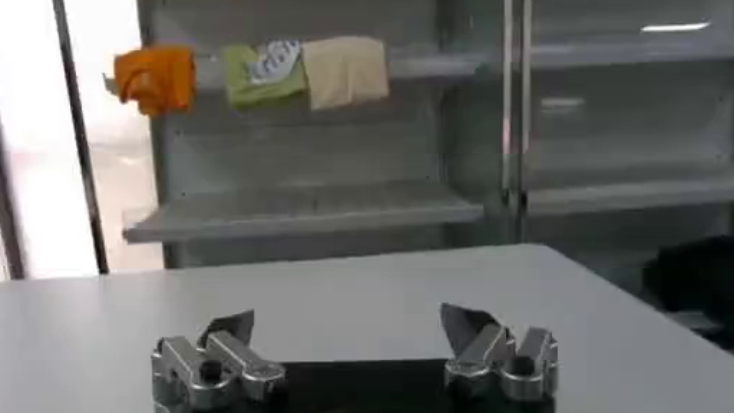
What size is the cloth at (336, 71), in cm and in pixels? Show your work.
Real size ≈ 18.6 cm
Edges: (307, 77), (385, 63)
Size in pixels = √((385 - 307)² + (77 - 63)²) = 79 px
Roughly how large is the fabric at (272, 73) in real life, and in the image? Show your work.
Real size ≈ 18.4 cm
Edges: (225, 78), (303, 70)
Size in pixels = √((303 - 225)² + (78 - 70)²) = 78 px
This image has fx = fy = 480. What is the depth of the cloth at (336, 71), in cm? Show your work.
Depth = focal length · real size / size in pixels = 480 · 18.6 / 79 = 113.0 cm
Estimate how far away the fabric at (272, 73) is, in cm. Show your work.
Depth = focal length · real size / size in pixels = 480 · 18.4 / 78 = 113.2 cm
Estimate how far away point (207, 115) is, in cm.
148.5
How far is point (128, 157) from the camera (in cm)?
170.7
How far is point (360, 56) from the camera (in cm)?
111.6
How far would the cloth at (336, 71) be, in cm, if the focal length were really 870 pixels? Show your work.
Depth = focal length · real size / size in pixels = 870 · 18.6 / 79 = 204.8 cm
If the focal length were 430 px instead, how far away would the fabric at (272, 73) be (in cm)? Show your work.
Depth = focal length · real size / size in pixels = 430 · 18.4 / 78 = 101.4 cm
